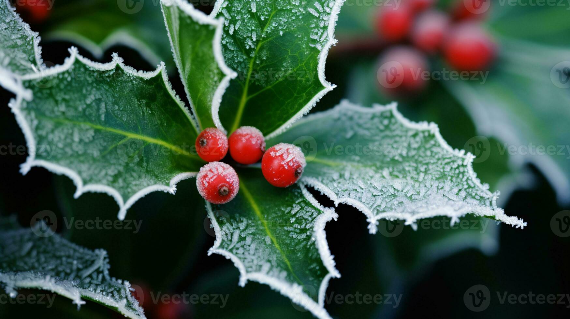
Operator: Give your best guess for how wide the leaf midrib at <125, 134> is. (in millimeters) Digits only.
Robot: 1
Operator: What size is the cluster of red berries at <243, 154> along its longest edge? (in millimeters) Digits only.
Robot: 21
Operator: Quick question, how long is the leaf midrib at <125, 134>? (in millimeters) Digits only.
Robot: 33
